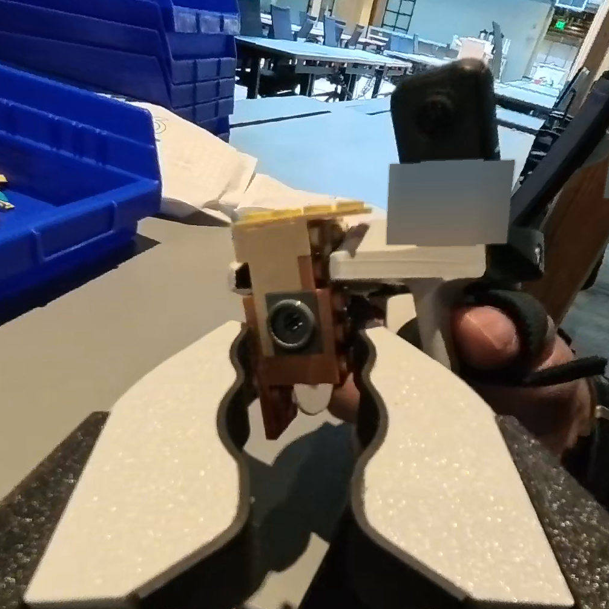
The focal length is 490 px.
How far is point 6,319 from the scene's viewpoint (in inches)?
12.10

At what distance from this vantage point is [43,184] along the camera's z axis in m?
0.461

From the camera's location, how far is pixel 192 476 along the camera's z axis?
76mm

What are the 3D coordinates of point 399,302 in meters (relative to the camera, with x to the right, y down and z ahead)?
(0.047, 0.001, 0.245)

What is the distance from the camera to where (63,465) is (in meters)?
0.078

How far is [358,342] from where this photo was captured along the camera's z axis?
119 mm

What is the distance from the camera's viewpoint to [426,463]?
7.9 centimetres

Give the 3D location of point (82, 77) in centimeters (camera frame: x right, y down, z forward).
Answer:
(-27.3, -27.1, 64.3)

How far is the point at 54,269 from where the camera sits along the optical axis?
34.8cm

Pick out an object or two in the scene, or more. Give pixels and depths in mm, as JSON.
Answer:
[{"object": "blue bin", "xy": [74, 227], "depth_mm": 343}]

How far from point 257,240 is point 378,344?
3.8 cm

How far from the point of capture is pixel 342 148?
1091 millimetres
